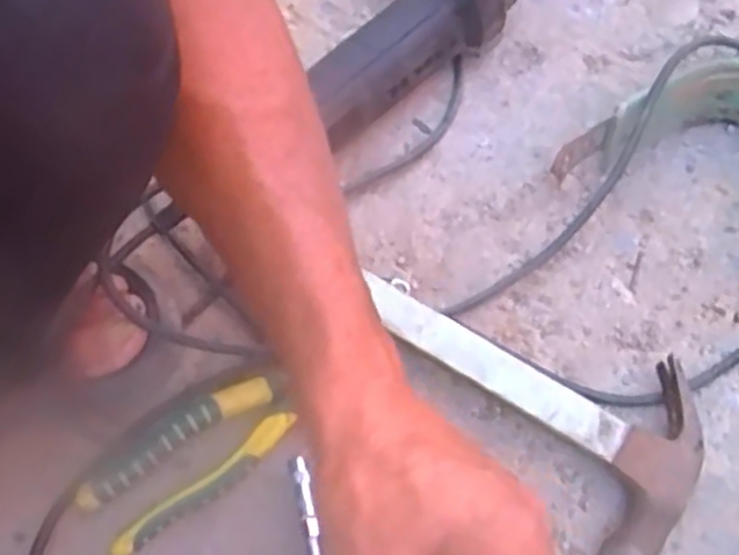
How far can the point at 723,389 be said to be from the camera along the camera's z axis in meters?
0.52

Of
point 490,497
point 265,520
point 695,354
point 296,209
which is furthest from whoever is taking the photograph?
point 695,354

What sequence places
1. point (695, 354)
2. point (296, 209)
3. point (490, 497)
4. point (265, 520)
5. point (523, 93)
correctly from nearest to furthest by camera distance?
point (490, 497)
point (296, 209)
point (265, 520)
point (695, 354)
point (523, 93)

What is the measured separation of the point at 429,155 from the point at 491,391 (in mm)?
199

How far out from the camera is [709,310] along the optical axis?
1.776ft

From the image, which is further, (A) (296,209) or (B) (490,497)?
(A) (296,209)

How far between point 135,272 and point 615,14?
1.419 ft

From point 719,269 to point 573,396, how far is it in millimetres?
155

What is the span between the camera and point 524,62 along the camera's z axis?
64.2 cm

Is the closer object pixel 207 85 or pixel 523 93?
pixel 207 85

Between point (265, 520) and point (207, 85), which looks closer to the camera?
point (207, 85)

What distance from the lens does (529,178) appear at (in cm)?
59.6

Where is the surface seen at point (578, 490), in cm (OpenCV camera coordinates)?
(12.6, 12.9, 49.0)

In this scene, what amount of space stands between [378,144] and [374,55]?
0.07 meters

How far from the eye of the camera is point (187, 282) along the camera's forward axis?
556 mm

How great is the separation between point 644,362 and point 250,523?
268 millimetres

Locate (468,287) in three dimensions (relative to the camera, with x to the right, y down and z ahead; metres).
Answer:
(0.067, 0.007, 0.551)

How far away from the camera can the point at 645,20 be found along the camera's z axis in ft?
2.17

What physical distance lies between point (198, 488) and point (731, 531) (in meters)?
0.31

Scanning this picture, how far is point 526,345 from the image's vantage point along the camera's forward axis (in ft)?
1.75

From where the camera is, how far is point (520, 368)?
49.7 centimetres

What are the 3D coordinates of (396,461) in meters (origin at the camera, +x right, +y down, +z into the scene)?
(0.010, 0.067, 0.299)

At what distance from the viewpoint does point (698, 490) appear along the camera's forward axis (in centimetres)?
48.6
